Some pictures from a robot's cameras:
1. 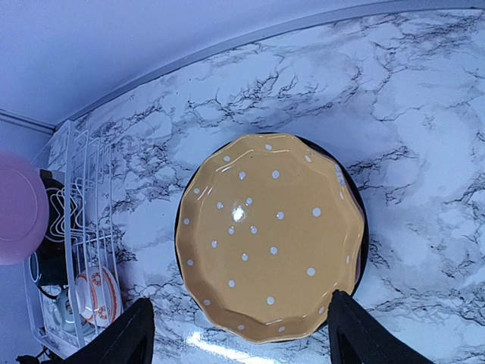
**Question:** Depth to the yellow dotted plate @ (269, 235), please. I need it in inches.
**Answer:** 9.2

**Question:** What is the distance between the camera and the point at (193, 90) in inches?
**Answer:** 15.0

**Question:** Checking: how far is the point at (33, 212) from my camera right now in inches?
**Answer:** 13.6

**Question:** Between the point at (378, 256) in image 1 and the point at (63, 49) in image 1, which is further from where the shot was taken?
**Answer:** point at (63, 49) in image 1

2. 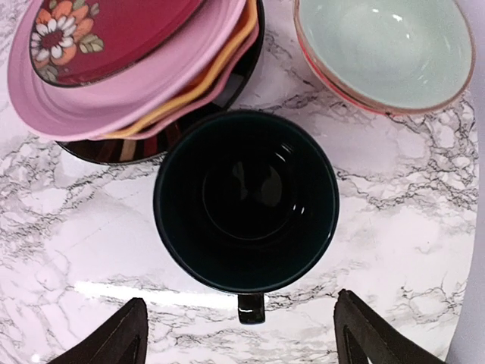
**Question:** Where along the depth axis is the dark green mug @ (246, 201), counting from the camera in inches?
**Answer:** 7.7

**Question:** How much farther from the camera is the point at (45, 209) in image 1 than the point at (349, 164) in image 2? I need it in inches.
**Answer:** 6.6

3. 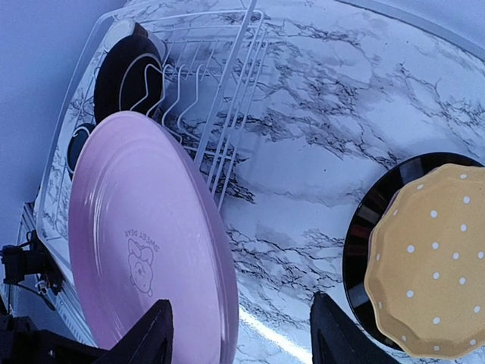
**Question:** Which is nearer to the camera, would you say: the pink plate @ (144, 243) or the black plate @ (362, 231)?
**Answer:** pink plate

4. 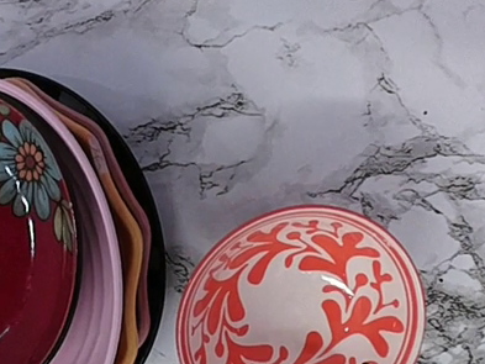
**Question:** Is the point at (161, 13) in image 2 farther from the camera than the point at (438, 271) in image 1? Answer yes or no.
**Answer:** no

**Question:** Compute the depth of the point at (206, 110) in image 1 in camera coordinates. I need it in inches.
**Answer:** 14.1

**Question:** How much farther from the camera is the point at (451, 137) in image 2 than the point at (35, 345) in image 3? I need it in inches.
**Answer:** 2.1

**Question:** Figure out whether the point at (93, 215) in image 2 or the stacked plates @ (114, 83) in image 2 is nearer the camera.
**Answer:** stacked plates @ (114, 83) in image 2

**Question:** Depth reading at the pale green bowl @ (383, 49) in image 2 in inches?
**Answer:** 5.7

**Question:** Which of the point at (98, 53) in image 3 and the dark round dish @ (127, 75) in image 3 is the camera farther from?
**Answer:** point at (98, 53) in image 3

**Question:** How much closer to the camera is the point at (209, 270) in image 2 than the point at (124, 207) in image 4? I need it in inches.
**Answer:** 1.6

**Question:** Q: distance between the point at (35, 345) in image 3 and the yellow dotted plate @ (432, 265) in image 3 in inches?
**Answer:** 14.2

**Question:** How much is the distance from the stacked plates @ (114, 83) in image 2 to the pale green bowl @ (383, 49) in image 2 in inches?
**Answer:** 6.9

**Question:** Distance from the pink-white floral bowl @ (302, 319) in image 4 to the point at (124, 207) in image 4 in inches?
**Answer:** 4.6

